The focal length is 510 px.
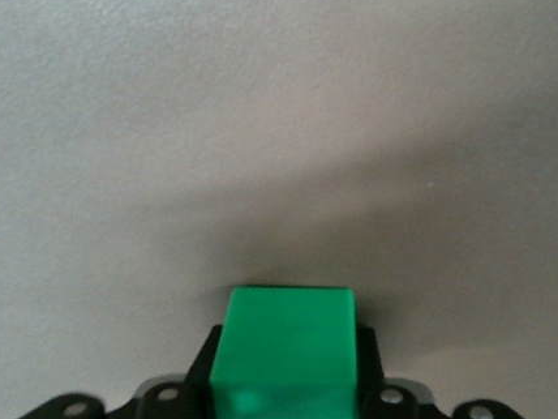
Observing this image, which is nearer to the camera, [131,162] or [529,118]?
[529,118]

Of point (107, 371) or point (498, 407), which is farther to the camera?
point (107, 371)

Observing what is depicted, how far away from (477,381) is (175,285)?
0.097 metres

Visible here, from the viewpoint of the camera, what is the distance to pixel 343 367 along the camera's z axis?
12.5 cm

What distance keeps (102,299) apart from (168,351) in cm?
2.7

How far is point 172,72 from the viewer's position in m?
0.120

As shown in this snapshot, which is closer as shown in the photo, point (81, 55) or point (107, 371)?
point (81, 55)

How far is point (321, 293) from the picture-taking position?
0.147m

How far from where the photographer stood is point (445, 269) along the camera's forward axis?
13.7 cm

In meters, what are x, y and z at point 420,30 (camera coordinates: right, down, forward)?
(0.031, -0.039, 0.106)

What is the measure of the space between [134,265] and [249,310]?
3.6 centimetres

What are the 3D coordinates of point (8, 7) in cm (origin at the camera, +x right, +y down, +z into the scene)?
(-6.1, -4.6, 11.8)

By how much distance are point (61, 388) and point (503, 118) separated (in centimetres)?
16.6

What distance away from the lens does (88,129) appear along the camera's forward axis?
13.0 cm

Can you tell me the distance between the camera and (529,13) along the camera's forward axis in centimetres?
10.1

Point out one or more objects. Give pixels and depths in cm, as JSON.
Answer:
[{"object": "green cube", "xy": [286, 370], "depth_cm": 12.5}]

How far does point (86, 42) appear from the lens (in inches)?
4.69

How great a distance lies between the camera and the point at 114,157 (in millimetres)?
133
